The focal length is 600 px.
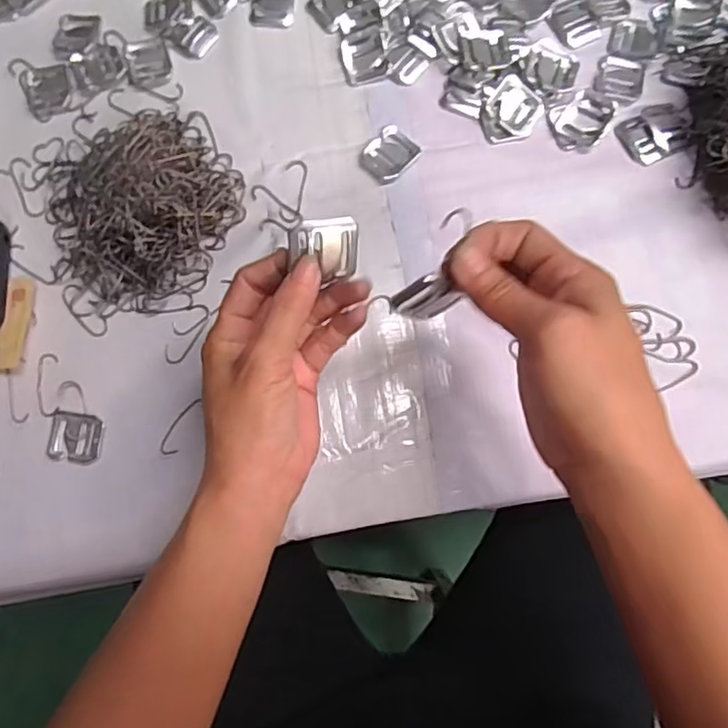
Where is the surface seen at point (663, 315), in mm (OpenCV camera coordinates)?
(190, -31, 394)

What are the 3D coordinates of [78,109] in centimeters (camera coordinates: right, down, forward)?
(-20.1, -17.8, 40.3)

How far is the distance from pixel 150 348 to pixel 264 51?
0.227m

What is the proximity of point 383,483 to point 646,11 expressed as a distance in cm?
37.7

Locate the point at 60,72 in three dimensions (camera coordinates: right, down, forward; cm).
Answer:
(-21.5, -20.5, 40.6)

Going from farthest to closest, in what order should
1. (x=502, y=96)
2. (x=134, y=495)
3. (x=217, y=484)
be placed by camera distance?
(x=502, y=96) → (x=134, y=495) → (x=217, y=484)

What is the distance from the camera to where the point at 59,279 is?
0.380m

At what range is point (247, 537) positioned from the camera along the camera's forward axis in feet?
0.891

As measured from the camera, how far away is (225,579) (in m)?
0.268

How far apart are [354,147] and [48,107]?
0.216 meters

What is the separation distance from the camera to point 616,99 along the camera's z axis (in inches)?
16.35

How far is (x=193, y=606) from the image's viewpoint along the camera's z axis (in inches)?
10.36

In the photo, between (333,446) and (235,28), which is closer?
(333,446)

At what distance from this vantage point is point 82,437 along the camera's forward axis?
361mm

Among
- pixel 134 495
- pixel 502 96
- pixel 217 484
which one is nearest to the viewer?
pixel 217 484

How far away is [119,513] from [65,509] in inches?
1.31

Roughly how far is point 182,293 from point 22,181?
0.453ft

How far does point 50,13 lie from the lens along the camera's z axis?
0.415m

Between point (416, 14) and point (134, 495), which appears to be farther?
point (416, 14)

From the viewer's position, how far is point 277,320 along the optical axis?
271 millimetres

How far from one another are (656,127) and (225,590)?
39.5 centimetres

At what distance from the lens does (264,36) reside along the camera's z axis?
0.421 meters

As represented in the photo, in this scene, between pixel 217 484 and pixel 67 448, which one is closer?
pixel 217 484
